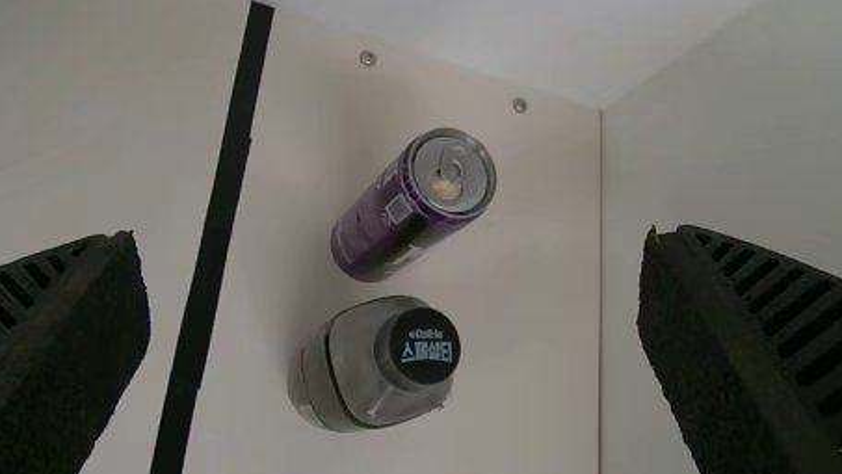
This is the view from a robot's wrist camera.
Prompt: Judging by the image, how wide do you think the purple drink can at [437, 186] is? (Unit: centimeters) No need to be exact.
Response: 5

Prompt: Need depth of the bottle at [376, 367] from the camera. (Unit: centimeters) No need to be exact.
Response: 36

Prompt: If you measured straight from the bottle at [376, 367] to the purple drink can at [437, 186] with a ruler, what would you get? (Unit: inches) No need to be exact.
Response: 4

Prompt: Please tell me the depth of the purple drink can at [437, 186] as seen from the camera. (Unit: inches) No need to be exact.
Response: 16

